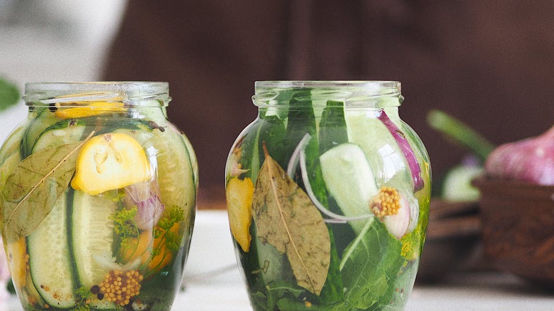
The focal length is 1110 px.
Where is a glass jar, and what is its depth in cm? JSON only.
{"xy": [327, 196], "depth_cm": 55.5}
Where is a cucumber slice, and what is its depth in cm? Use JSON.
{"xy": [53, 258], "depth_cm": 58.3}
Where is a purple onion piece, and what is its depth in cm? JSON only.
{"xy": [404, 149], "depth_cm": 57.4}
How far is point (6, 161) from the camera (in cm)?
60.0
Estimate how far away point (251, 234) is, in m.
0.582
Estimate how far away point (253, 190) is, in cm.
57.6
